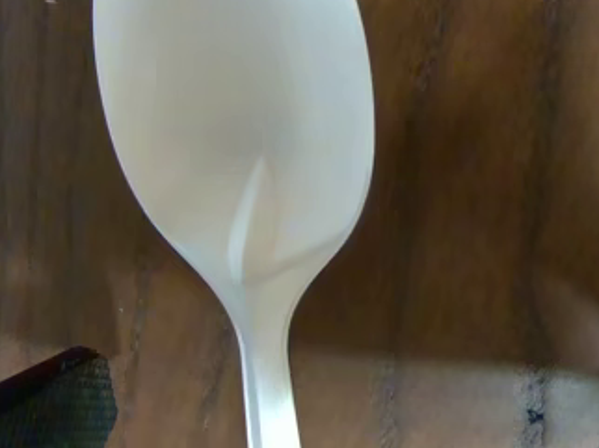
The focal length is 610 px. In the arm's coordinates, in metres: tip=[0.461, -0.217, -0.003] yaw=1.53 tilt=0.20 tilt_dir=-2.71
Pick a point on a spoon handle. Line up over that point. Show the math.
Spoon handle: at (272, 428)
Spot straight below the gripper: (391, 384)
Offset right in the image ≈ -0.021 m
Offset up in the image ≈ -0.009 m
Image right, in the arm's axes = (cos(yaw), sin(yaw)) = (cos(1.53), sin(1.53)) = (0.041, 0.999)
Image up, in the arm's axes = (-sin(yaw), cos(yaw)) = (-0.999, 0.041)
Move = offset right × image right + offset up × image up = -0.021 × (0.041, 0.999) + (-0.009) × (-0.999, 0.041) = (0.008, -0.021) m
Goal = tip + move = (0.461, -0.217) + (0.008, -0.021) = (0.469, -0.238) m
Distance to move = √(0.008² + (-0.021)²) = 0.022 m
Lined up before the move (within 0.02 m)? 0.022 ≥ 0.02, so no
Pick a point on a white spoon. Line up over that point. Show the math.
White spoon: at (227, 19)
Spot straight below the gripper: (391, 384)
Offset right in the image ≈ -0.022 m
Offset up in the image ≈ 0.059 m
Image right, in the arm's axes = (cos(yaw), sin(yaw)) = (cos(1.53), sin(1.53)) = (0.041, 0.999)
Image up, in the arm's axes = (-sin(yaw), cos(yaw)) = (-0.999, 0.041)
Move = offset right × image right + offset up × image up = -0.022 × (0.041, 0.999) + 0.059 × (-0.999, 0.041) = (-0.060, -0.020) m
Goal = tip + move = (0.461, -0.217) + (-0.060, -0.020) = (0.401, -0.237) m
Distance to move = √((-0.060)² + (-0.020)²) = 0.063 m
Lined up before the move (within 0.02 m)? 0.063 ≥ 0.02, so no
